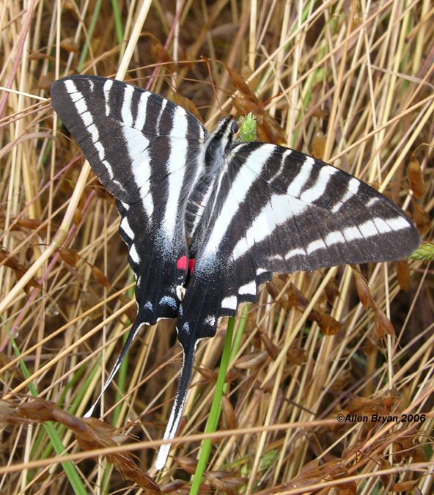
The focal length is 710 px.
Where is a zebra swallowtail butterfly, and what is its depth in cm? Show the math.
Location: (215, 210)
Opposite edges: (53, 105), (399, 257)
Size in the image = sqrt((399 - 53)^2 + (257 - 105)^2) = 378 px
Real size ≈ 7.5 cm
Distance from the camera = focal length * real size / size in the image = 710 * 7.5 / 378 = 14.1 cm
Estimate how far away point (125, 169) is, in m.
0.14
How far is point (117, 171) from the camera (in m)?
0.14
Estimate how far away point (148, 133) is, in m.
0.15
